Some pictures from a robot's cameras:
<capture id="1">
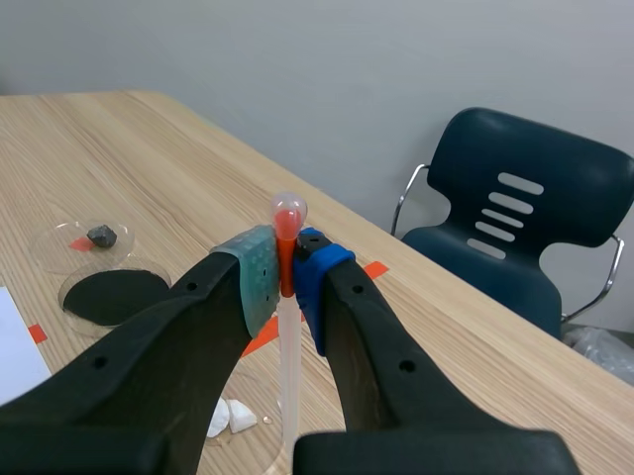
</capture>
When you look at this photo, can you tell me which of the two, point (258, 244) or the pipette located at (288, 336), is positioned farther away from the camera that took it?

pipette located at (288, 336)

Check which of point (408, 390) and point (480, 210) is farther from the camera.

point (480, 210)

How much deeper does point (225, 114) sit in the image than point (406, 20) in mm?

170

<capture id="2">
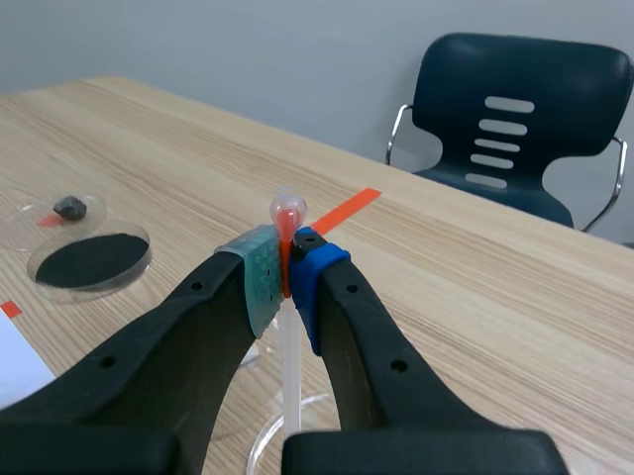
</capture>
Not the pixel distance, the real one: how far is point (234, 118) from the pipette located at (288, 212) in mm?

533

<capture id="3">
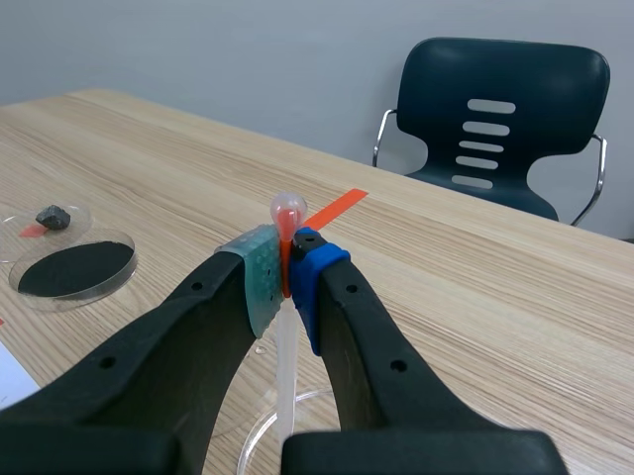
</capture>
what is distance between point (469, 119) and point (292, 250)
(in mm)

980

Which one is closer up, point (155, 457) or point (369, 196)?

point (155, 457)

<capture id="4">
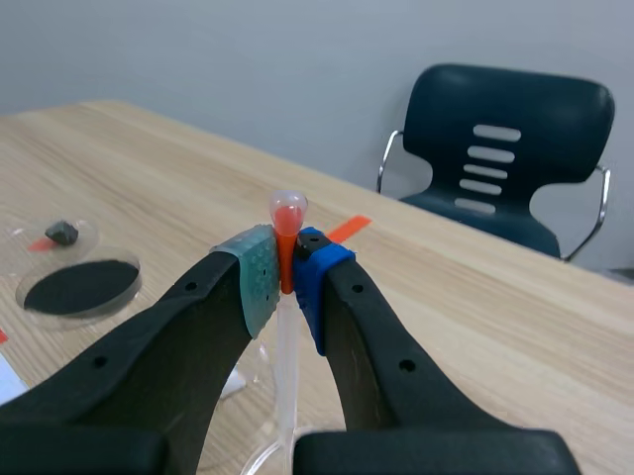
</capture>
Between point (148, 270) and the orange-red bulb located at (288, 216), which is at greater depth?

point (148, 270)

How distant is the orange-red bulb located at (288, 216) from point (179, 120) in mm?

1067

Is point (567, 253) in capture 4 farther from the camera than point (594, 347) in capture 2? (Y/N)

Y.

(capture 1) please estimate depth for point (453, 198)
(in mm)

1067

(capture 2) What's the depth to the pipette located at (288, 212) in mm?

119

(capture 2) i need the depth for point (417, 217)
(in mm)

390

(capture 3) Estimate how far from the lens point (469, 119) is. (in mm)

971

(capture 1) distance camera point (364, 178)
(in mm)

1181

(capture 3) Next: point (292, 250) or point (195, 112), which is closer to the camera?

point (292, 250)

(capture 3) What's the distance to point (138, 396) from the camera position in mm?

63

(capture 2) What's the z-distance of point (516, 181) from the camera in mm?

1036

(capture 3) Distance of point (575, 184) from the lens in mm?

1085

